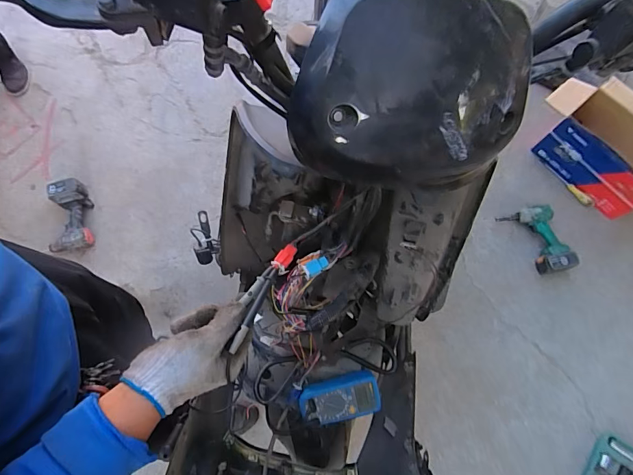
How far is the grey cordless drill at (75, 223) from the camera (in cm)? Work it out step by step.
Opposite edges: (68, 178), (73, 252)
Real size ≈ 25.7 cm
Apparent size = √((73 − 68)² + (252 − 178)²) = 74 px
Focal length ≈ 380 px
Distance = focal length × real size / apparent size = 380 × 25.7 / 74 = 132.0 cm
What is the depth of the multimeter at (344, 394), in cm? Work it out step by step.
Opposite edges: (298, 409), (378, 387)
Real size ≈ 14.3 cm
Apparent size = √((378 − 298)² + (409 − 387)²) = 83 px
Distance = focal length × real size / apparent size = 380 × 14.3 / 83 = 65.5 cm
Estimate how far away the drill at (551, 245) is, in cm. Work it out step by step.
Opposite edges: (521, 208), (556, 273)
Real size ≈ 25.5 cm
Apparent size = √((556 − 521)² + (273 − 208)²) = 74 px
Distance = focal length × real size / apparent size = 380 × 25.5 / 74 = 130.9 cm
